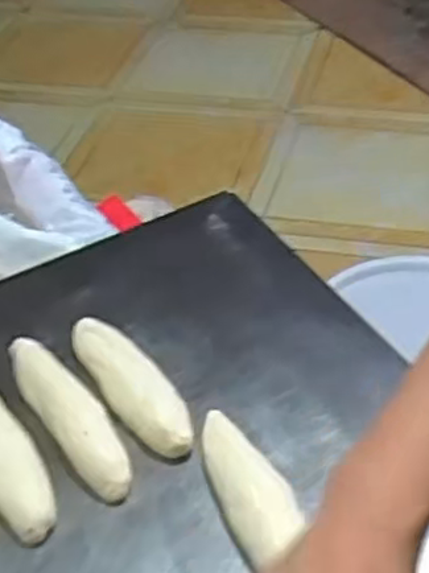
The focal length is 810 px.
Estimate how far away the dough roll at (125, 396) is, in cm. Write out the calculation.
Edges: (77, 321), (189, 452)
Actual size ≈ 13.7 cm
Size in the image = √((189 − 77)² + (452 − 321)²) = 172 px
Depth = focal length × actual size / size in the image = 810 × 13.7 / 172 = 64.5 cm
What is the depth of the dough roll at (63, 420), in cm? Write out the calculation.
Edges: (17, 338), (128, 495)
Actual size ≈ 14.8 cm
Size in the image = √((128 − 17)² + (495 − 338)²) = 192 px
Depth = focal length × actual size / size in the image = 810 × 14.8 / 192 = 62.4 cm
